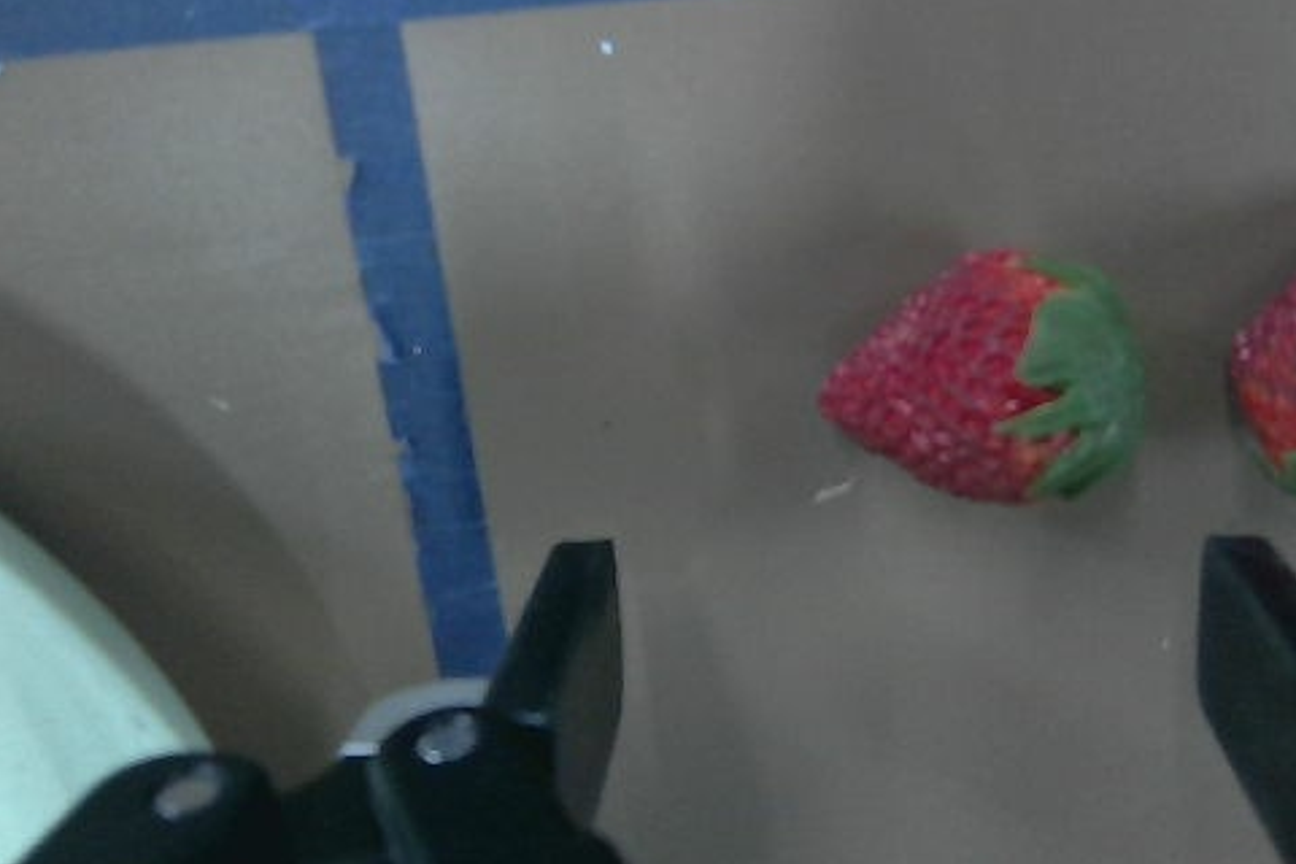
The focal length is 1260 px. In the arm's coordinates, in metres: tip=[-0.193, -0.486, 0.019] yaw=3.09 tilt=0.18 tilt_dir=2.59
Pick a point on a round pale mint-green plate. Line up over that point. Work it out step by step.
Round pale mint-green plate: at (52, 697)
Going straight down, the gripper lands at: (886, 531)
Gap right in the picture ≈ -0.104 m
Gap up in the picture ≈ -0.004 m
Picture right, in the arm's axes = (cos(yaw), sin(yaw)) = (cos(3.09), sin(3.09)) = (-0.999, 0.052)
Picture up, in the arm's axes = (-sin(yaw), cos(yaw)) = (-0.052, -0.999)
Move = gap right · picture right + gap up · picture up = -0.104 · (-0.999, 0.052) + (-0.004) · (-0.052, -0.999) = (0.104, -0.001) m
Target = tip + move = (-0.193, -0.486) + (0.104, -0.001) = (-0.089, -0.487) m
Length of the move = √(0.104² + (-0.001)²) = 0.104 m
Already lined up (within 0.02 m)? 0.104 ≥ 0.02, so no
